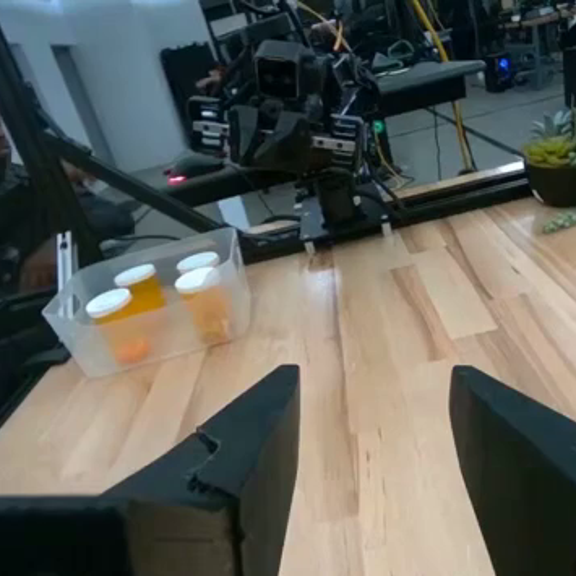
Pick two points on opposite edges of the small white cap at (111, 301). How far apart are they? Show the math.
Real size ≈ 4.5 cm
Edge pixels: (87, 311), (131, 294)
Size in pixels = √((131 − 87)² + (311 − 294)²) = 47 px
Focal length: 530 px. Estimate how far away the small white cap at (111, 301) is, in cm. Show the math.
Distance = focal length × real size ÷ size in pixels = 530 × 4.5 ÷ 47 = 50.7 cm
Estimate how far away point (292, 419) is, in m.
0.090
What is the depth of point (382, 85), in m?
1.099
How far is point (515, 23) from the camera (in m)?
4.777
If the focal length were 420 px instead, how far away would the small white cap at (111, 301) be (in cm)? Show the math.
Distance = focal length × real size ÷ size in pixels = 420 × 4.5 ÷ 47 = 40.2 cm
